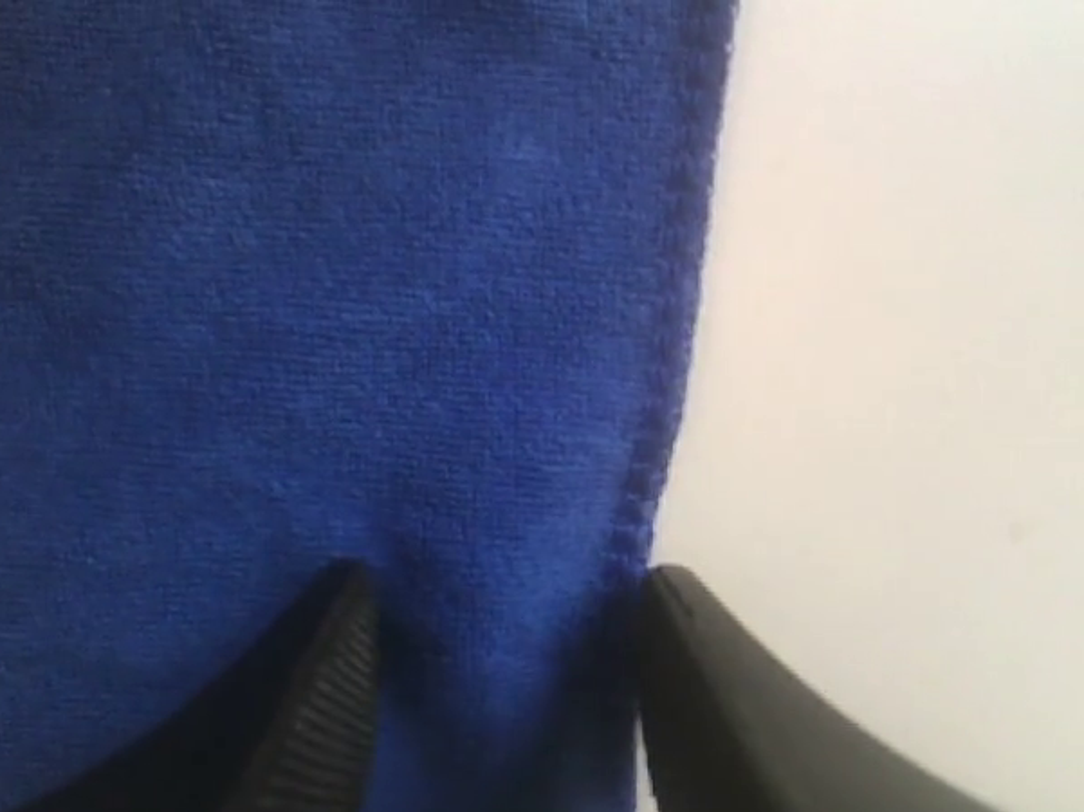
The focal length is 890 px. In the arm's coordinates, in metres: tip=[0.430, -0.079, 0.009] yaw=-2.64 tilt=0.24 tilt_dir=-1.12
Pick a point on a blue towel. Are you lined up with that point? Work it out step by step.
Blue towel: at (309, 284)
Spot straight below the gripper: (500, 633)
Offset right in the picture: about -0.026 m
Offset up in the picture: about 0.046 m
Picture right, in the arm's axes = (cos(yaw), sin(yaw)) = (cos(-2.64), sin(-2.64)) = (-0.877, -0.481)
Picture up, in the arm's axes = (-sin(yaw), cos(yaw)) = (0.481, -0.877)
Move = offset right * picture right + offset up * picture up = -0.026 * (-0.877, -0.481) + 0.046 * (0.481, -0.877) = (0.045, -0.028) m
New position = tip + move = (0.430, -0.079) + (0.045, -0.028) = (0.475, -0.107) m
Length of the move = sqrt(0.045^2 + (-0.028)^2) = 0.053 m
Lined up (within 0.02 m)? 0.053 >= 0.02, so no
